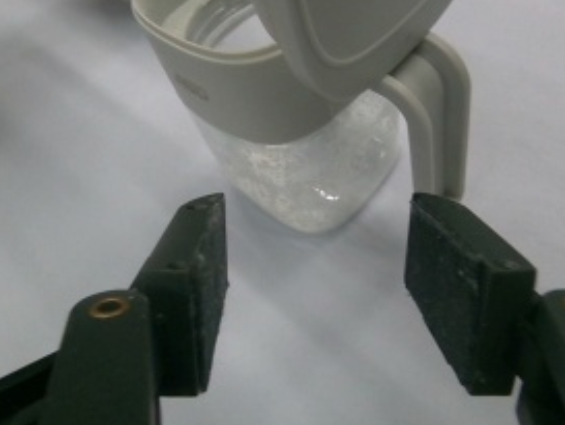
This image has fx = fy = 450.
[request] Which one is less deep in the scene, the point at (299, 291) or the point at (265, 81)?
[reply] point at (265, 81)
[request] Which one is less deep in the scene, the point at (48, 218) or the point at (268, 330)?
[reply] point at (268, 330)
[request] Which one is less deep in the scene, the point at (510, 264) or the point at (518, 135)?
[reply] point at (510, 264)
[request] How far off is the point at (299, 291) from the point at (268, 330), in mm? Digits only.
[reply] 21
[request] Find the depth of the point at (423, 183). [mm] Digits only.
[reply] 145
[request] Please compute the straight-line distance between the point at (423, 183) and the point at (518, 135). [mm] Digits only.
[reply] 88
